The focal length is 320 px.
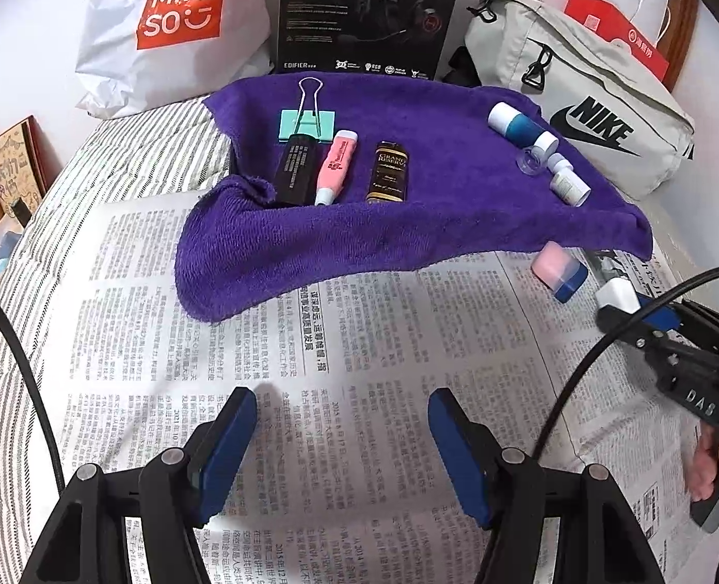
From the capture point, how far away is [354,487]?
0.334ft

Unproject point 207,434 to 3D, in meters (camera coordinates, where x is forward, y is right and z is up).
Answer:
(0.078, -0.044, -0.041)

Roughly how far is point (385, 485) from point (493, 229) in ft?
0.461

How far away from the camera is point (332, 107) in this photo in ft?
0.840

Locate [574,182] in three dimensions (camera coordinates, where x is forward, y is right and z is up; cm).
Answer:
(21.9, 18.9, 9.9)

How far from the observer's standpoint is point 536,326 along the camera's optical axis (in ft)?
0.527

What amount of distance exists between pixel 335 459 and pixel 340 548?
0.036 m

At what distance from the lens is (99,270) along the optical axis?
137mm

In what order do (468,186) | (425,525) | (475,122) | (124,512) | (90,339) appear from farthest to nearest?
(475,122) > (468,186) > (90,339) > (425,525) > (124,512)

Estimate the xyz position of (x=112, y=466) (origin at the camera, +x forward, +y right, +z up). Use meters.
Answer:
(0.086, -0.102, -0.071)

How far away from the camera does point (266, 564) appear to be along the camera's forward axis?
7.8 centimetres

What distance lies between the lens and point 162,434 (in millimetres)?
101

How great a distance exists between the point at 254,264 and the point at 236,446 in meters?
0.078

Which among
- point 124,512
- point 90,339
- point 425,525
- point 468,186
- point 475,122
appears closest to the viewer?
point 124,512

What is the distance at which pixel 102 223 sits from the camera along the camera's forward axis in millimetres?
156

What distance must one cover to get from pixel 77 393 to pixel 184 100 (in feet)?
1.081

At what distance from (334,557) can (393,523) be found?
2.6cm

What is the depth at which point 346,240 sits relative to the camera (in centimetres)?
14.4

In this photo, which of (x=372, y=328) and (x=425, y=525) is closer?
(x=425, y=525)

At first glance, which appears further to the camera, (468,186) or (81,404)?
(468,186)

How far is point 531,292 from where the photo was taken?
0.571 feet

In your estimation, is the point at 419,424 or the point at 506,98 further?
the point at 506,98

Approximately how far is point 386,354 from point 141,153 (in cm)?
26.1
